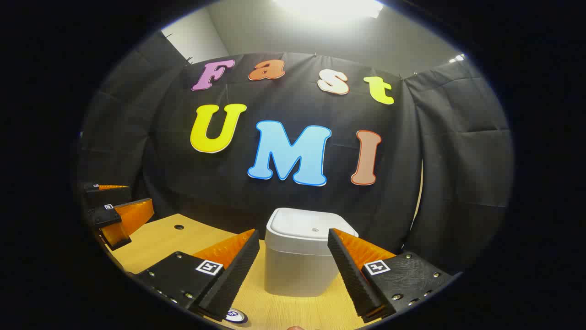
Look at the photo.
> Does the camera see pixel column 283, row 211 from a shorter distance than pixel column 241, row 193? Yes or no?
yes
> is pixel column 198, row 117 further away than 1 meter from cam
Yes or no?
no
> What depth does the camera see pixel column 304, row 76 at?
0.656 meters
